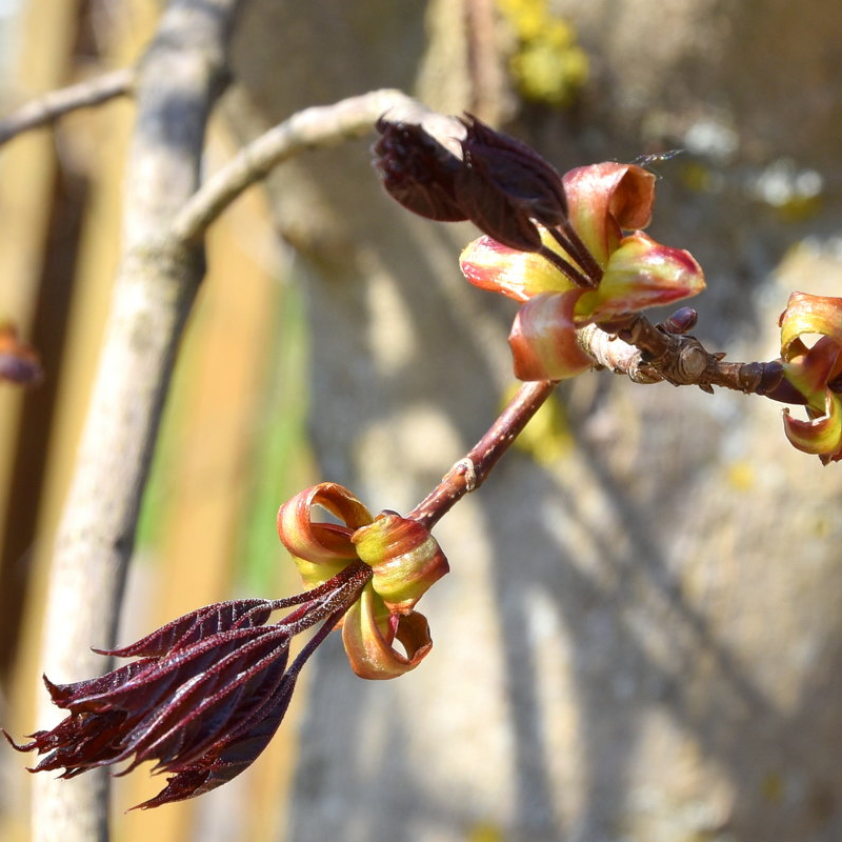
real length of the maple branch at (672, 358)?
2.4 cm
What would a ruler say the red-tinged bud at (386, 563) is, lengthwise?
2.4 cm
Between the thin twig at (281, 151) and the maple branch at (672, 358), what's closest to the camera?
the maple branch
How much is the width of the narrow stem segment at (483, 454)?
0.3 cm
gripper aperture needed for the maple branch at (672, 358)?
0.5 cm
How much is the width of the thin twig at (281, 151)?
0.5 cm
